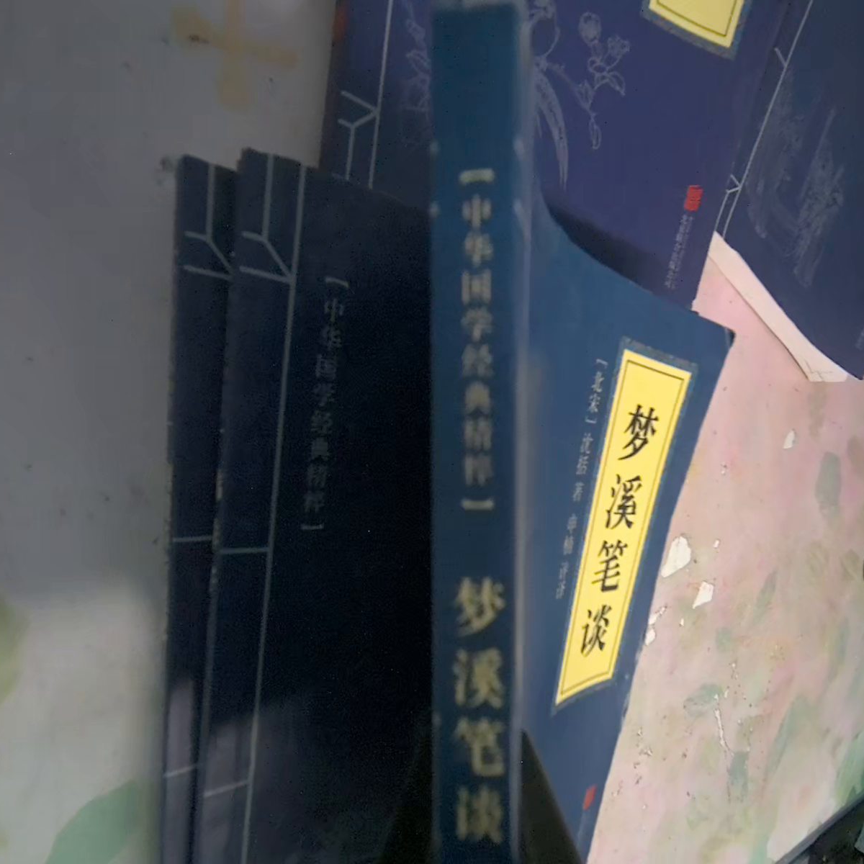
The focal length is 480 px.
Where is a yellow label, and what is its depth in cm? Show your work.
Pixel: (649, 391)
Edges: (571, 695), (657, 361)
Size in pixels = √((657 − 571)² + (695 − 361)²) = 345 px
Physical size ≈ 8.7 cm
Distance from the camera = focal length × physical size / size in pixels = 480 × 8.7 / 345 = 12.1 cm
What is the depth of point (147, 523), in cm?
11.3
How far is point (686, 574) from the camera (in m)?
0.234
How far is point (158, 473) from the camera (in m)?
0.113
